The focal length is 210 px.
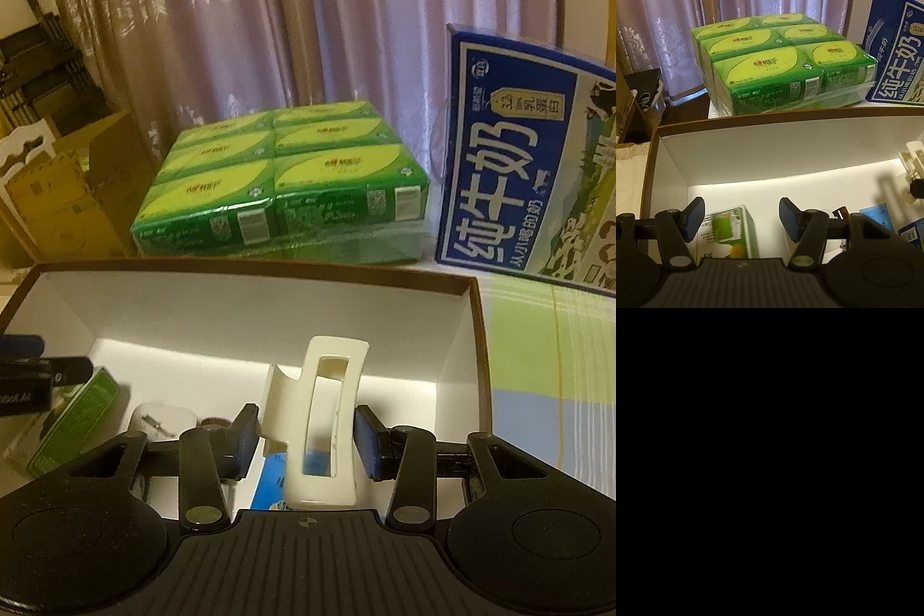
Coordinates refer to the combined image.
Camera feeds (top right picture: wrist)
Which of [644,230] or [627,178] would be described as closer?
[644,230]

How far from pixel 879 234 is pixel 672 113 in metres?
1.481

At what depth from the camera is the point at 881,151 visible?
0.268 m

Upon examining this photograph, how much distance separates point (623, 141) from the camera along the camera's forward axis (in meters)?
0.720

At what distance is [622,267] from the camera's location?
4.6cm

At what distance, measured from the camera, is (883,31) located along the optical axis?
0.912ft

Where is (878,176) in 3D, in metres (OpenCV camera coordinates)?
(0.165, 0.033, 0.284)

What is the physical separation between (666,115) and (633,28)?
64.8 centimetres

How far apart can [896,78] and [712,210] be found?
0.392 m

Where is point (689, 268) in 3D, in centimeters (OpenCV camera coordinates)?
(-2.4, 3.7, 5.5)

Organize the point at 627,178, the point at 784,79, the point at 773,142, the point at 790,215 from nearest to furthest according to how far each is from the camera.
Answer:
the point at 790,215, the point at 773,142, the point at 784,79, the point at 627,178

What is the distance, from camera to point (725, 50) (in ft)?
0.905

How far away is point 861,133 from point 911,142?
6.4 centimetres

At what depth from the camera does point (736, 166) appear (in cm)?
22.9

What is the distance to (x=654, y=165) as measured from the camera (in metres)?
0.149

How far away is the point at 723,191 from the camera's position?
0.256m

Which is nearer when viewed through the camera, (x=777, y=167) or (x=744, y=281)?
(x=744, y=281)
